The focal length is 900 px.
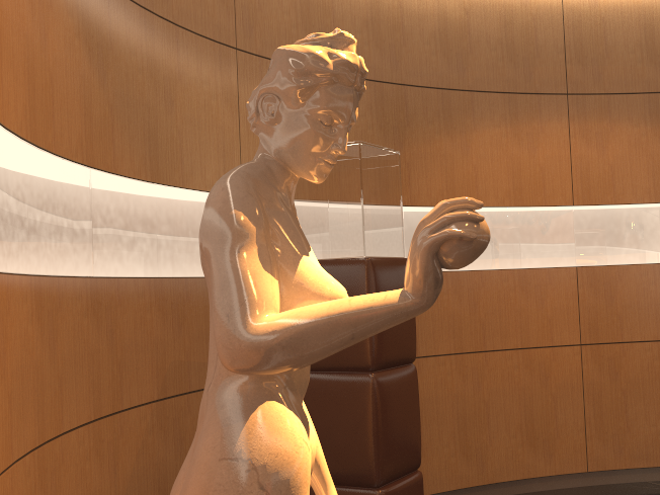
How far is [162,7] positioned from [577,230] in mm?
3250

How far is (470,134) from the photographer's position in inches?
226

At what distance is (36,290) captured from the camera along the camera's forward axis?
8.92ft

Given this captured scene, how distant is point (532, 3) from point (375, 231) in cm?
280

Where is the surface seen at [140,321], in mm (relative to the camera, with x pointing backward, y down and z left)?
(-3632, 300, 771)

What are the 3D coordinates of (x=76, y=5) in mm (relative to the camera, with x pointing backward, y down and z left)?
(-3219, -870, 912)

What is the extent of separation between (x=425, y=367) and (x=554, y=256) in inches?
47.6

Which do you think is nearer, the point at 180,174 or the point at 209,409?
the point at 209,409

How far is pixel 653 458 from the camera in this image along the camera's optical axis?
235 inches

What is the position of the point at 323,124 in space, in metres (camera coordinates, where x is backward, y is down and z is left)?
(-1.58, -0.22, 0.01)

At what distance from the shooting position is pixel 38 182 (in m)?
2.80

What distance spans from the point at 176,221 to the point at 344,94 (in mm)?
2510

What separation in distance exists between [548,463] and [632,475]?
64 cm

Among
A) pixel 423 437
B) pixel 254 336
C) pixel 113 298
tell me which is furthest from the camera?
pixel 423 437

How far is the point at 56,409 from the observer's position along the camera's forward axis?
9.36ft

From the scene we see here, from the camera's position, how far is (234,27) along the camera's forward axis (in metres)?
4.52

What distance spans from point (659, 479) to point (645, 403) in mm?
526

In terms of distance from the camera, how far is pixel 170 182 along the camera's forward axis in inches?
155

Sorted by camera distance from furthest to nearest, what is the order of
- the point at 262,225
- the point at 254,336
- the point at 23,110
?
the point at 23,110 → the point at 262,225 → the point at 254,336

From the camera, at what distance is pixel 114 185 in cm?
349

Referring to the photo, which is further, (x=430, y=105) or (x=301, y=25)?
(x=430, y=105)

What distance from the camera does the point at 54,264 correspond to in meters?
2.91

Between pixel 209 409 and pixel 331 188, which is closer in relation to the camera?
pixel 209 409
